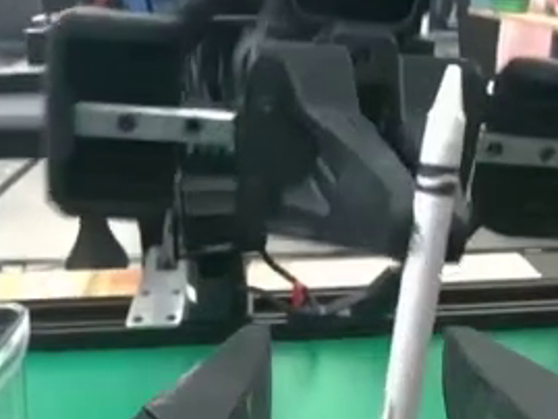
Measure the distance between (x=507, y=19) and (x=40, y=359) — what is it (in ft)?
9.818

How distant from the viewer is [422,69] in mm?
206

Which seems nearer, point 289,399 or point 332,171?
point 332,171

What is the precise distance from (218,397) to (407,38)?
18.3 cm

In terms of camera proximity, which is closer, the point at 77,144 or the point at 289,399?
the point at 77,144

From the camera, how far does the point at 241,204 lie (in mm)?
204

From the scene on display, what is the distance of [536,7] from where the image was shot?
300.4 cm

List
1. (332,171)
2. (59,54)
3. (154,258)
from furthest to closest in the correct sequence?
(154,258)
(59,54)
(332,171)

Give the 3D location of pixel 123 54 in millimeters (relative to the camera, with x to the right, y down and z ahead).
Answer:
(-46, -45, 201)

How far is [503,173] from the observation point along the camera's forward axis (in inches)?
9.27

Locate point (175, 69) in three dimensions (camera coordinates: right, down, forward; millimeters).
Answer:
(-31, -42, 205)

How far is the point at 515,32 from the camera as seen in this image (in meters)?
3.610

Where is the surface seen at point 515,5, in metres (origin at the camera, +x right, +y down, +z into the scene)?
(1.118, -0.963, 3.173)

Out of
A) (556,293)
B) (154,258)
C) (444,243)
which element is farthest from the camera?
(154,258)

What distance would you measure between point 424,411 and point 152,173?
372 millimetres

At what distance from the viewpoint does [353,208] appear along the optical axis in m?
0.169

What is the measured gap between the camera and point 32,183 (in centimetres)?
378.8

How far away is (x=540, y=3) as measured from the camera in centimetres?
295.7

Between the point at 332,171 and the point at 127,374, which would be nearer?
the point at 332,171

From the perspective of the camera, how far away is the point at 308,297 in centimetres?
64.3

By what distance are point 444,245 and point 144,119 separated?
0.102 meters

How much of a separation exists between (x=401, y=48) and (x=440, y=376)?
0.381 metres

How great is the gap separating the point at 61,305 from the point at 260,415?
609 mm
